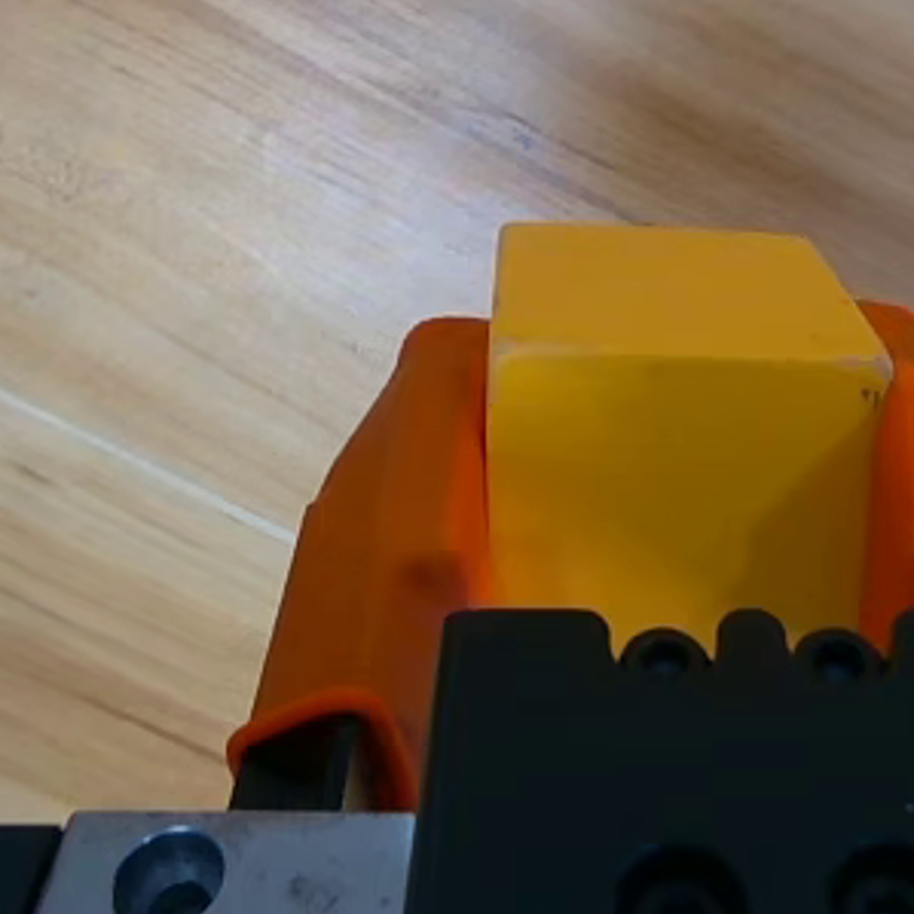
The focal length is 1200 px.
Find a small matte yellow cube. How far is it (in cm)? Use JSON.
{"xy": [686, 386], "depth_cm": 12.0}
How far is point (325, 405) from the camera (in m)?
0.249
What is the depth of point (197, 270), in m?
0.241
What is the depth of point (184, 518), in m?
0.257
